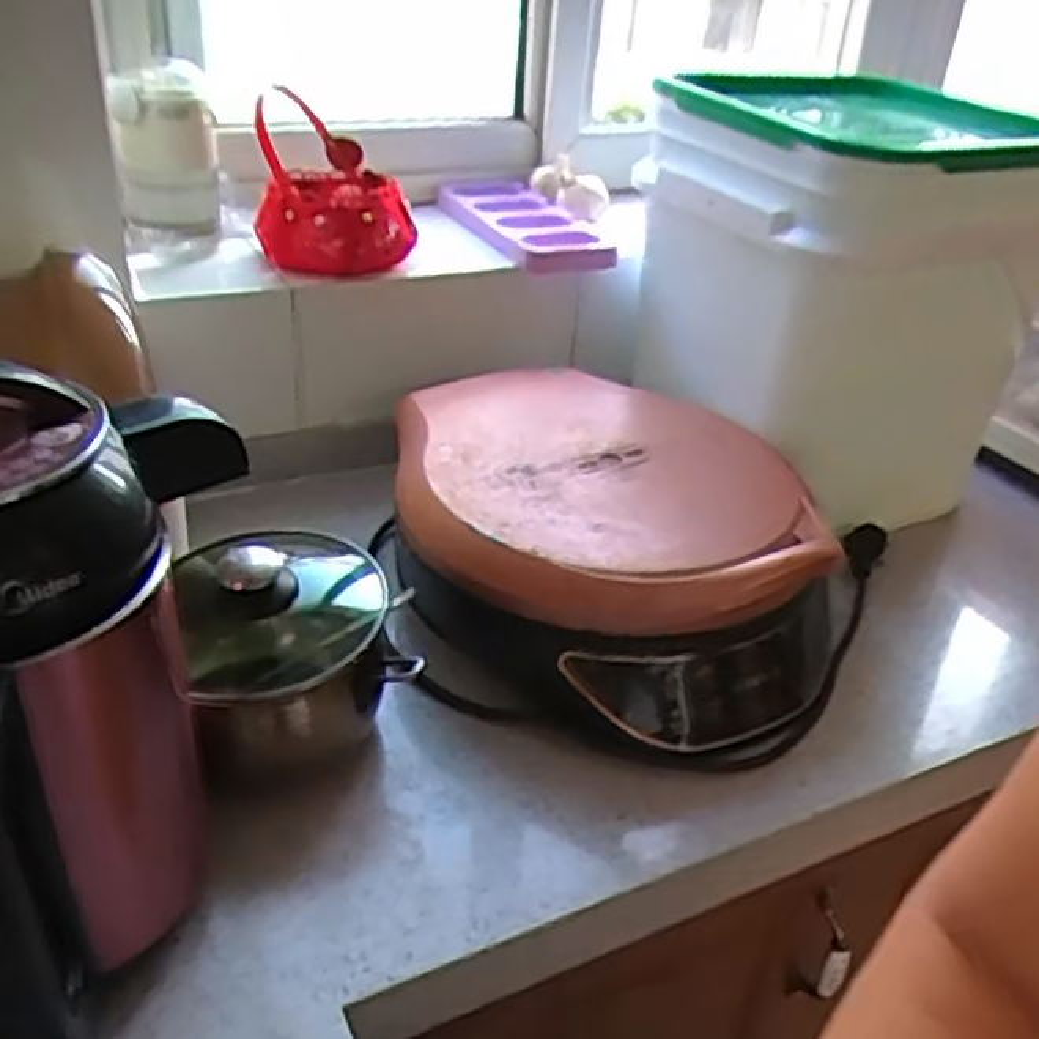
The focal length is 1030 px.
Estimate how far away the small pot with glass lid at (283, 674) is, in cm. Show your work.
Endpoints: (260, 530), (260, 784)
Physical size ~ 17.1 cm
Apparent size = 784 - 530 = 254 px
Depth = focal length * physical size / apparent size = 1030 * 17.1 / 254 = 69.3 cm
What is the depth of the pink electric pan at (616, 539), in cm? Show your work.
Endpoints: (394, 556), (841, 556)
Physical size ~ 36.3 cm
Apparent size = 841 - 394 = 447 px
Depth = focal length * physical size / apparent size = 1030 * 36.3 / 447 = 83.6 cm
